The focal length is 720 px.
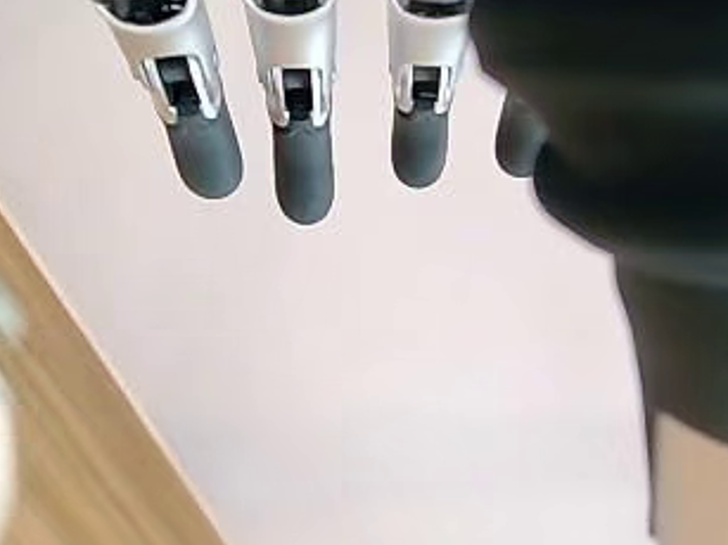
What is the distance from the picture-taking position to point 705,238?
5.0cm

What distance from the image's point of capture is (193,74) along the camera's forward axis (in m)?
0.138

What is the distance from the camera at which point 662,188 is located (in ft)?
0.168

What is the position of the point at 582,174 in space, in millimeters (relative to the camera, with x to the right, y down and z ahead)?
(17, -8, 57)

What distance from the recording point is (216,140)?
153mm

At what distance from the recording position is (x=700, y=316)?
0.173 feet

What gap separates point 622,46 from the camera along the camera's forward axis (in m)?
0.049

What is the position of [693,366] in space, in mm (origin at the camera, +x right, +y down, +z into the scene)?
(25, 7, 55)

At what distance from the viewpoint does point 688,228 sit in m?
0.050

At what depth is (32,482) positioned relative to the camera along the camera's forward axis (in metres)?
0.179

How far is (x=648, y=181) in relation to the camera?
0.171 ft
